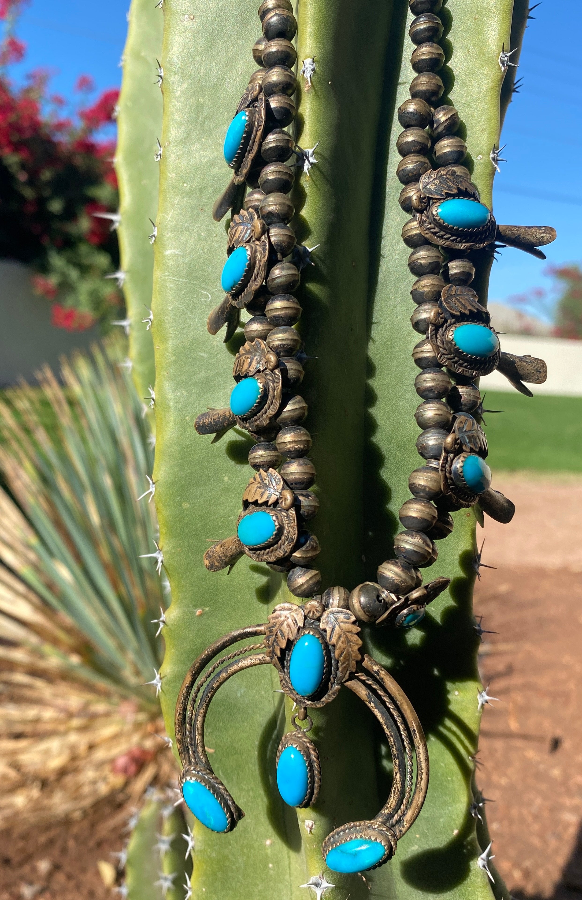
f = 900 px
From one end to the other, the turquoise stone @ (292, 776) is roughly 16 millimetres.
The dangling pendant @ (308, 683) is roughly 62 millimetres across.
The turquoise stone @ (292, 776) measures 8 millimetres across.
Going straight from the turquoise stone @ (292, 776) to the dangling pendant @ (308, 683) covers 27 millimetres.
